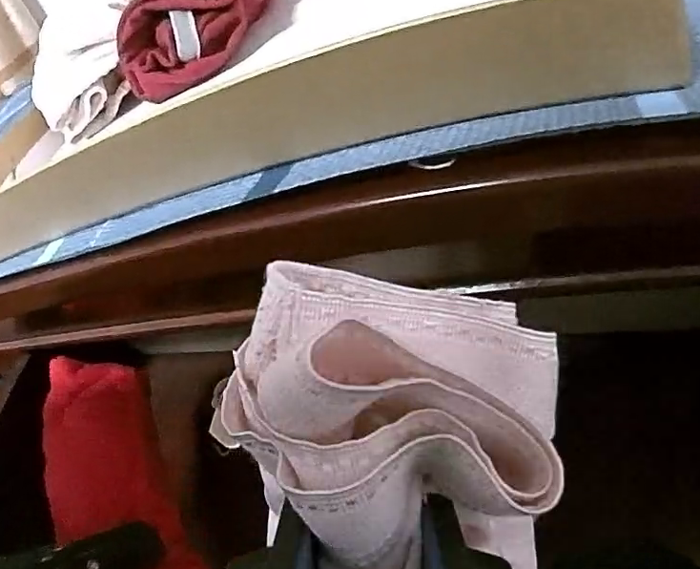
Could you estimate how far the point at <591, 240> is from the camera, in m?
It's 0.148 meters away.
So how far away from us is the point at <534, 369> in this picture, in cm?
Approximately 11.2 centimeters.
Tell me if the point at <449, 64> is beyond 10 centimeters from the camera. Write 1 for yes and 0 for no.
1
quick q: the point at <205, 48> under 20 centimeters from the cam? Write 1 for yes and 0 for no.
0
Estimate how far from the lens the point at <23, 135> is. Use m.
That's 0.292 meters.
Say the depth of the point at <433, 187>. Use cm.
I'd say 14.2 centimeters.
